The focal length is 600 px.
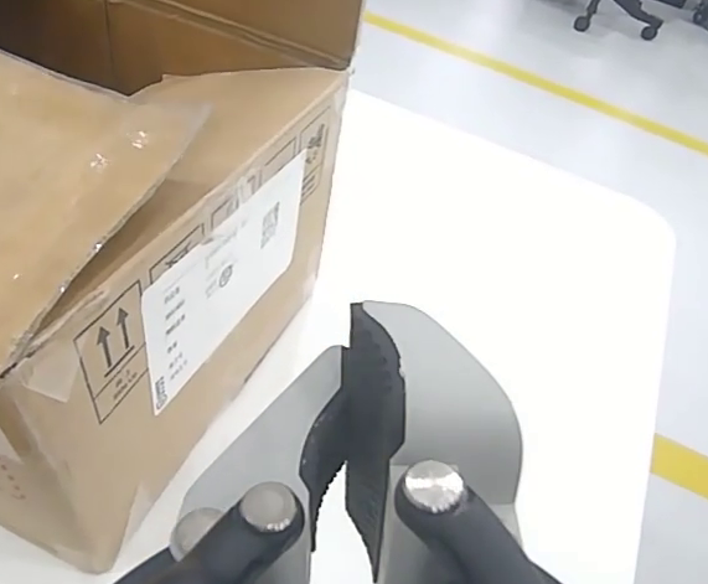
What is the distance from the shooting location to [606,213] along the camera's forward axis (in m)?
0.57

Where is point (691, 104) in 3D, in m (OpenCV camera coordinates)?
(1.337, -0.748, 2.430)

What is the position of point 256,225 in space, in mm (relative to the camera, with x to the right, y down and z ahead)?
(-50, -30, 289)

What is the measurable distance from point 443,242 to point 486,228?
4.8 cm

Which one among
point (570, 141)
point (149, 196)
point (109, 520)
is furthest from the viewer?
point (570, 141)

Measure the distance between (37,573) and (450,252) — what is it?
0.36 metres

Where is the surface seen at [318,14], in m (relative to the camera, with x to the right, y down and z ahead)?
(-0.022, -0.143, 0.324)

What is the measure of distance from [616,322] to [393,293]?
0.18 m

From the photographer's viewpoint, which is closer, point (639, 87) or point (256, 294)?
point (256, 294)

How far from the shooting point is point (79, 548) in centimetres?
25.8

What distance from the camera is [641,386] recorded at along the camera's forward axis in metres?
0.42

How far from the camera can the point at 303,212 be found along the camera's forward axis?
13.49 inches

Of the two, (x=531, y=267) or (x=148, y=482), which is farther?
(x=531, y=267)

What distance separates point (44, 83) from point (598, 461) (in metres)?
0.36

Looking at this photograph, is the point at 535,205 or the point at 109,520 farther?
the point at 535,205

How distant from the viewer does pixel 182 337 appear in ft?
0.86

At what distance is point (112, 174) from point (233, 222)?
0.06 metres

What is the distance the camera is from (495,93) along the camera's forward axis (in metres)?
2.18

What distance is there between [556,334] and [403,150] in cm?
24.4

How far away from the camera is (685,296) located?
1561 mm

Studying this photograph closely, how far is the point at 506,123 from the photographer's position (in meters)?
2.04

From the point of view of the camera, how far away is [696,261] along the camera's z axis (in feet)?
5.53

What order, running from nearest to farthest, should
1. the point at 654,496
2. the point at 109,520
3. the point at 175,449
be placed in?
the point at 109,520 → the point at 175,449 → the point at 654,496
